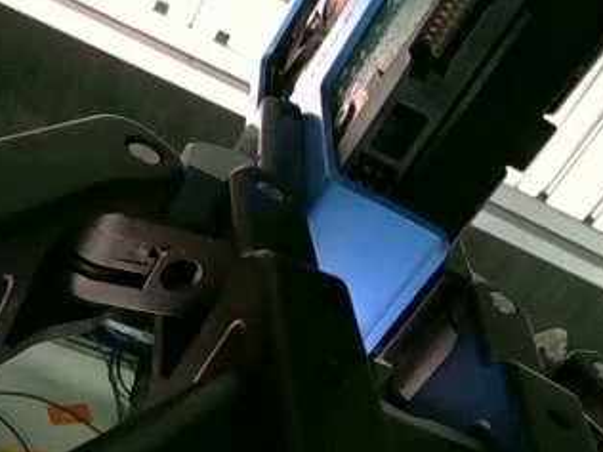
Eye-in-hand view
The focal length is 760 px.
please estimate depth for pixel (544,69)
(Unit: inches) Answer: 4.6 inches.
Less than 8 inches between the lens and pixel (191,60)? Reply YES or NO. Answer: NO.
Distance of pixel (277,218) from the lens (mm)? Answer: 113 millimetres.
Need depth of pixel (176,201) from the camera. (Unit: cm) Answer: 11.3 centimetres.
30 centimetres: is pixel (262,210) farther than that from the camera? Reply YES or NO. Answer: NO.
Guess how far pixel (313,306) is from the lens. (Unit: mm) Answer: 92 millimetres.
